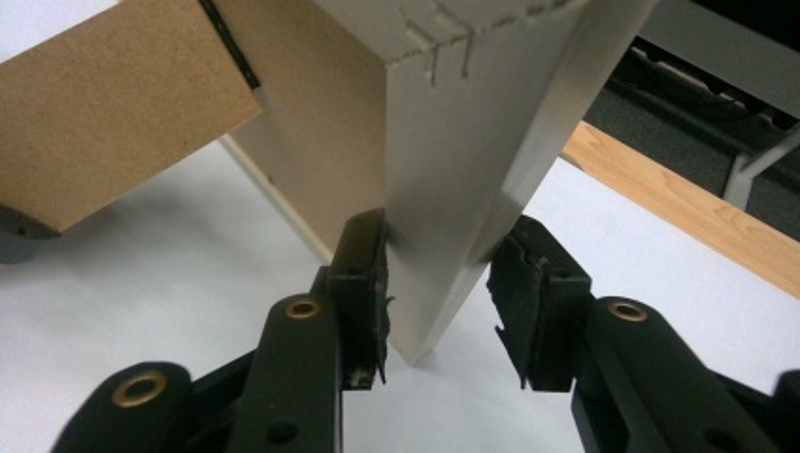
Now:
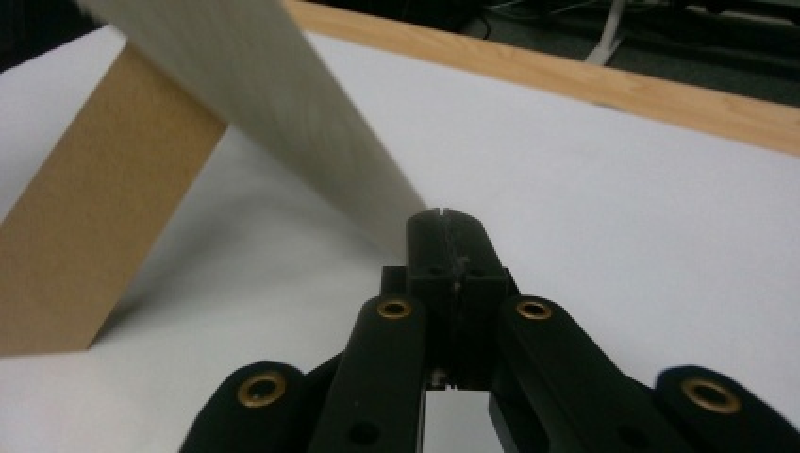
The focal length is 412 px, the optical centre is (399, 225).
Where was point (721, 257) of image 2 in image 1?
hidden
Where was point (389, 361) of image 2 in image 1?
on the gripper
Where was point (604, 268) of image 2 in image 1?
hidden
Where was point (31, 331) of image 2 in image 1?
out of view
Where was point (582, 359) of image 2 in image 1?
on the gripper
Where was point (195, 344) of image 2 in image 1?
[91, 365]
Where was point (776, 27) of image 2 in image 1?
[694, 88]
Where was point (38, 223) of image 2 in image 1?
out of view
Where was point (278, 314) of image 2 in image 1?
[200, 339]
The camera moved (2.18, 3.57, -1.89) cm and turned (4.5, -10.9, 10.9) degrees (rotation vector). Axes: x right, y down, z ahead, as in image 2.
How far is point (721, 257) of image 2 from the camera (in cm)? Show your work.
Match in image 1: hidden, so can't triangulate
Estimated depth: about 22.7 cm
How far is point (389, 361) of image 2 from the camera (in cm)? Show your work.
Match in image 1: it moves with the camera, so can't triangulate
Estimated depth: about 6.0 cm
